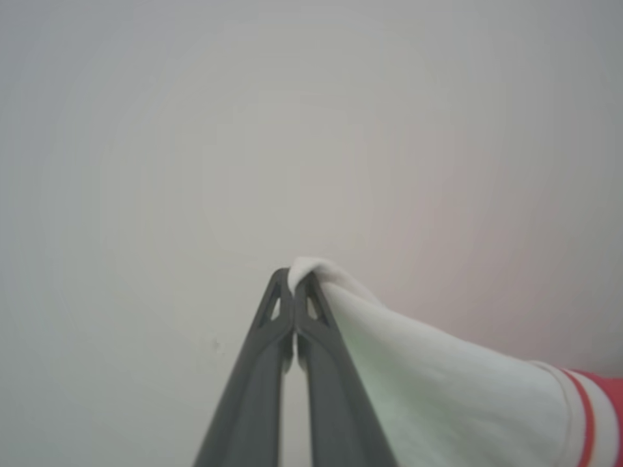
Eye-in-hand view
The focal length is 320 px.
Query: Along the viewing direction, how far away is the point at (102, 152)? Reply in plain English.
Result: Somewhere near 28.0 centimetres.
Query: How much farther off is the point at (590, 169) than the point at (220, 162)? Reply in plain English.
Result: Looks like 10.4 centimetres.
Query: What is the distance between the point at (368, 245) and the plain pale wall at (144, 129), measured point to point? Reply in plain English.
Result: Estimated: 23.2 centimetres.
Query: Is the plain pale wall at (144, 129) less than 20 centimetres away from where the picture was taken? Return a boolean.
Result: False
Query: For this image, determine the depth of the point at (232, 37). Reply in plain English.
Result: I'd estimate 31.8 centimetres.
Query: How far is the point at (220, 162) located from the point at (590, 169)? Reply in plain English.
Result: My estimate is 42.4 centimetres.
